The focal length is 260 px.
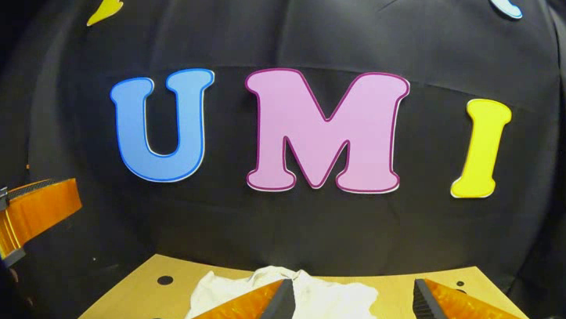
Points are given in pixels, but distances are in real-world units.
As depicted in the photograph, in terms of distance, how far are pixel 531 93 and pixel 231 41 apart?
83.7 centimetres

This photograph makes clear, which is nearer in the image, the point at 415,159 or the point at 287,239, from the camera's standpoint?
the point at 415,159

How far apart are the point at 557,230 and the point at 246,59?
106.3cm

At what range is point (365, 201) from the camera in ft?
1.864

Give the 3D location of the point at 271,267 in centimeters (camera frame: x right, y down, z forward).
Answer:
(-5.0, 34.9, 66.9)

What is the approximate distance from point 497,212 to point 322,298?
578mm

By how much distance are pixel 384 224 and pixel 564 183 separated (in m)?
0.634

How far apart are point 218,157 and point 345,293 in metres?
0.489

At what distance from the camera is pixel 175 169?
2.028 feet

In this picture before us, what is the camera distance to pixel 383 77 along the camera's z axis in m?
0.498

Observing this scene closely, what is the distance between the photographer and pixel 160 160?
2.022 ft

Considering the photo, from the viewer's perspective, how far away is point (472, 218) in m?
0.533

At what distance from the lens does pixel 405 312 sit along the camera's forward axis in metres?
0.441

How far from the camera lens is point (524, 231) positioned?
0.492 m

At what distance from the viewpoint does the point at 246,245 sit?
0.665 meters

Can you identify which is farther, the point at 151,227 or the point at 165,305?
the point at 151,227

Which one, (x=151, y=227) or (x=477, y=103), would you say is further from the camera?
(x=151, y=227)

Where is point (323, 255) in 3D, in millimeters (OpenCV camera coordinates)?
(100, 295, 632)

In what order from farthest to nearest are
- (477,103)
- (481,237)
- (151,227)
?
1. (151,227)
2. (481,237)
3. (477,103)

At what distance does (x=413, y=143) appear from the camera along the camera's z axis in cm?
51.7

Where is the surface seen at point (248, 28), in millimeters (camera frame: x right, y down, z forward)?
(-105, -352, 528)

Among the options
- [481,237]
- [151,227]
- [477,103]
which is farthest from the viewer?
[151,227]

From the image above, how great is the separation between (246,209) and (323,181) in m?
0.214
